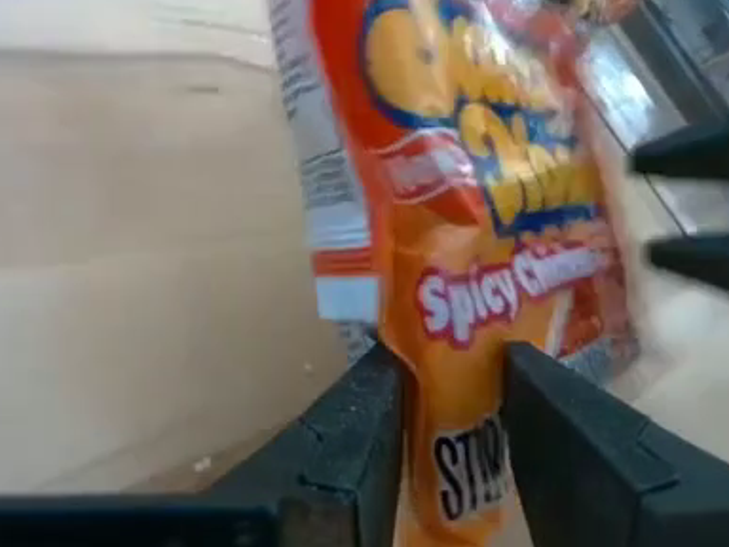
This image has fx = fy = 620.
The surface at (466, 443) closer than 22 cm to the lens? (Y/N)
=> Y
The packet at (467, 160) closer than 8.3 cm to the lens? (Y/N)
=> N
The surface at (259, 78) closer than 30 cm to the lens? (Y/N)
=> Y
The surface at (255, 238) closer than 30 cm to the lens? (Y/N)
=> Y
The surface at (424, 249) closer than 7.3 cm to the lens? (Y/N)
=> N
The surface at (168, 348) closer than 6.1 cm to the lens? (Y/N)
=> N
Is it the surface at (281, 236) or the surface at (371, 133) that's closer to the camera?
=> the surface at (371, 133)
